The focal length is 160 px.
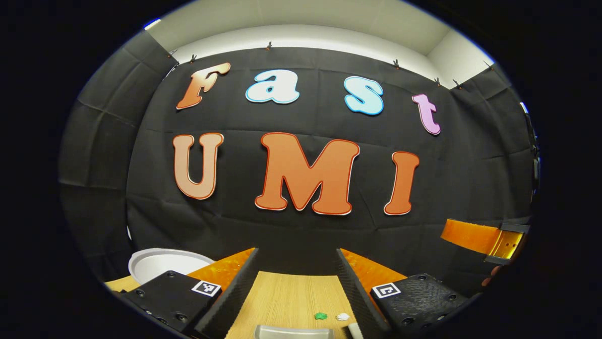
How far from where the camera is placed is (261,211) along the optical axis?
1.539 feet

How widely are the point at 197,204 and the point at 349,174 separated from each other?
532 mm

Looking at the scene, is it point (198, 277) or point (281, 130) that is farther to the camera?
point (281, 130)

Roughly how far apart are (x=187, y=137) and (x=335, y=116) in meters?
0.580

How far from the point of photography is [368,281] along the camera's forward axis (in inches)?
2.79

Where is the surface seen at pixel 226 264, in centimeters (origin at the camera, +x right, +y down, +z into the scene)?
(-5.8, 8.3, 9.3)

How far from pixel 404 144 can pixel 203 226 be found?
0.856 metres

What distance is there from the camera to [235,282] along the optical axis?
0.069 meters

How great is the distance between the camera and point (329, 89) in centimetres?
58.8

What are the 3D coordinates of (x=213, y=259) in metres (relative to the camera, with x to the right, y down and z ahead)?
(-0.343, 0.396, 0.463)

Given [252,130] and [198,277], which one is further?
[252,130]

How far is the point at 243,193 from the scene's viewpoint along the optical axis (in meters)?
0.474

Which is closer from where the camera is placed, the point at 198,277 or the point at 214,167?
the point at 198,277

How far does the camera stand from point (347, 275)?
8.7 centimetres

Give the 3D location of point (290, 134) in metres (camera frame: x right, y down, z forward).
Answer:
(-0.033, -0.126, 0.501)

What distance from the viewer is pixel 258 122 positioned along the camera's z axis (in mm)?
539

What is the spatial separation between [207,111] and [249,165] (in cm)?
34.9

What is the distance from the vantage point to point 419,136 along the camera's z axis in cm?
54.2

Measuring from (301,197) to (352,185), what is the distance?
16.9 cm

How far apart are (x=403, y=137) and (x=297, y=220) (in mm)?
555

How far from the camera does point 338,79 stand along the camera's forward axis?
601 mm
